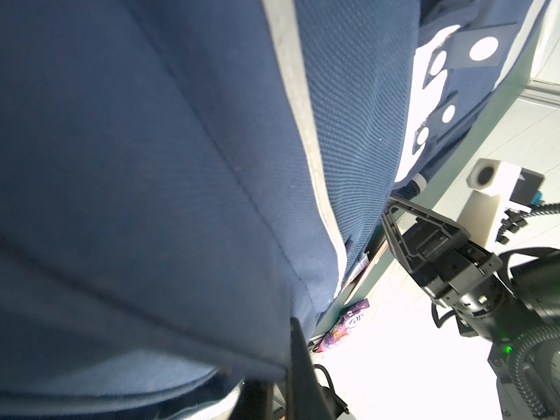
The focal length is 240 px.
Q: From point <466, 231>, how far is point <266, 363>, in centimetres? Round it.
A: Straight line: 25 cm.
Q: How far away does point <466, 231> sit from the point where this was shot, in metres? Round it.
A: Depth: 0.23 m.
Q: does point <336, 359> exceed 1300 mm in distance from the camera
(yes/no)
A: No.
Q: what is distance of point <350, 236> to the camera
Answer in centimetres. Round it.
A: Depth: 14 cm.
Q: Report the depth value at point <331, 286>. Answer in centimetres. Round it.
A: Around 15 cm.
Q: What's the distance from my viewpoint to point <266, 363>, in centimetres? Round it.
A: Looks like 8 cm.
